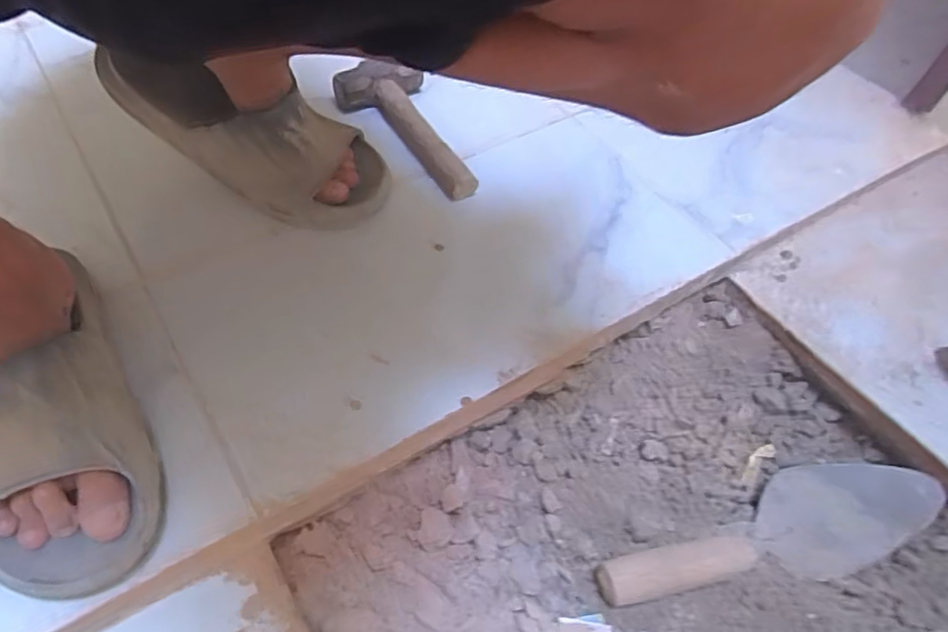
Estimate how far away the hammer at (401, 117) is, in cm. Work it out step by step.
Edge pixels: (335, 74), (476, 188)
Real size parallel to the image plane ~ 19.9 cm
Apparent size = sqrt((476 - 335)**2 + (188 - 74)**2) = 181 px
Focal length ~ 590 px
Depth = focal length * real size / apparent size = 590 * 19.9 / 181 = 64.9 cm
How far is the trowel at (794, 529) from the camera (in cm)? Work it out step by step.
Edge pixels: (600, 564), (935, 520)
Real size parallel to the image plane ~ 26.5 cm
Apparent size = sqrt((935 - 600)**2 + (564 - 520)**2) = 338 px
Depth = focal length * real size / apparent size = 590 * 26.5 / 338 = 46.3 cm
